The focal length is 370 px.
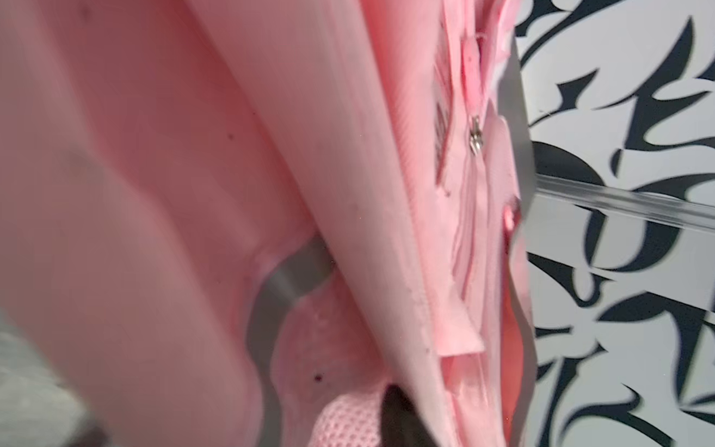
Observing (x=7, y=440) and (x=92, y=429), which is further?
(x=92, y=429)

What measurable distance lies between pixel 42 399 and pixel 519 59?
0.65 metres

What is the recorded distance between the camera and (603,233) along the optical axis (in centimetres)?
81.5

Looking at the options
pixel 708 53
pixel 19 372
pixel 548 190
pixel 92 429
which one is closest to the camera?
pixel 19 372

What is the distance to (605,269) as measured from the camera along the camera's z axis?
2.604 feet

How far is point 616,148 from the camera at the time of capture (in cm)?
69.4

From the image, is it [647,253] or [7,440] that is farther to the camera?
[647,253]

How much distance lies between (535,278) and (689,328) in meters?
0.23

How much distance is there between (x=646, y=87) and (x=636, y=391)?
480 mm

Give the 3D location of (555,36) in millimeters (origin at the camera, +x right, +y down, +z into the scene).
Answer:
(261, -237, 520)

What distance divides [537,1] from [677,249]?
0.54 metres

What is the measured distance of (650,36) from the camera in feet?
1.58

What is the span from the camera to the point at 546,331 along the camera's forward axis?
2.616 ft

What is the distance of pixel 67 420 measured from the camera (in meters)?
0.15

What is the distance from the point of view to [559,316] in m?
0.80

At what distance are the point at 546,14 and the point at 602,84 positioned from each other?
5.96 inches

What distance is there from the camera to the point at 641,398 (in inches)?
28.02

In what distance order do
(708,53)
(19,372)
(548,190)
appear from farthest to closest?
(548,190) > (708,53) > (19,372)

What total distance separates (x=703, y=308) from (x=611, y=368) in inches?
6.78

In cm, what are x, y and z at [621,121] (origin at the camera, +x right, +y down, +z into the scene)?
(40.8, -15.3, 63.1)

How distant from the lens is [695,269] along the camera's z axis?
2.433ft

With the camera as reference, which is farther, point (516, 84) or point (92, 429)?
point (516, 84)

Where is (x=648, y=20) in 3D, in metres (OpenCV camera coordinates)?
(0.333, -0.222, 0.463)
